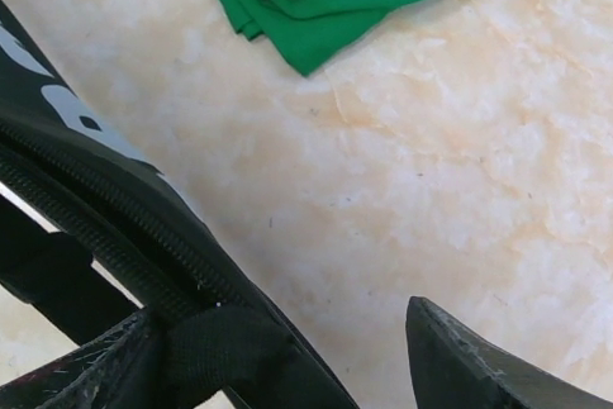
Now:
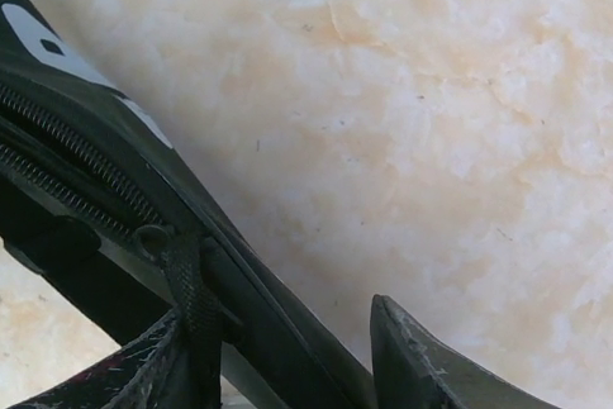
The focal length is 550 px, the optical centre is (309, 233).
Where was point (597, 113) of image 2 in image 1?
[576, 186]
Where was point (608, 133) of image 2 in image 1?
[587, 204]
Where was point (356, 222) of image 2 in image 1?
[364, 292]
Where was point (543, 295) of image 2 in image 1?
[538, 355]
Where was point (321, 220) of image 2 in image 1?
[331, 292]
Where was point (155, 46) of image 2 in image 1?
[170, 129]
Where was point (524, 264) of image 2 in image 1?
[519, 326]
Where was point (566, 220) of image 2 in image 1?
[555, 285]
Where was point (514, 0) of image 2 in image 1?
[499, 86]
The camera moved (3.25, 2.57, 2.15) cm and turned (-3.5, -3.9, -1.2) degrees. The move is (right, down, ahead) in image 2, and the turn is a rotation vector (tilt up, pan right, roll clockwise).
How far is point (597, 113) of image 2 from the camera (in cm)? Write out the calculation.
Match in image 1: (576, 186)
Lens distortion: small
Without the rotation = (576, 186) rotated by (3.5, 3.9, 1.2) degrees = (627, 156)
Disparity in y = 156 - 113 = 43 px
Pixels from centre = 156 - 233 = -77 px
Depth = (focal length × move down - pixels from centre × move ahead) / disparity = (550 × 2.57 - (-77) × 2.15) / 43 = (1413.5 - (-165.55)) / 43 = 1579.05 / 43 = 36.7 cm
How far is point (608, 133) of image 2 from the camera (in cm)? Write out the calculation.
Match in image 1: (587, 204)
Lens distortion: small
Without the rotation = (587, 204) rotated by (3.5, 3.9, 1.2) degrees = (638, 175)
Disparity in y = 175 - 133 = 42 px
Pixels from centre = 175 - 233 = -58 px
Depth = (focal length × move down - pixels from centre × move ahead) / disparity = (550 × 2.57 - (-58) × 2.15) / 42 = (1413.5 - (-124.7)) / 42 = 1538.2 / 42 = 36.6 cm
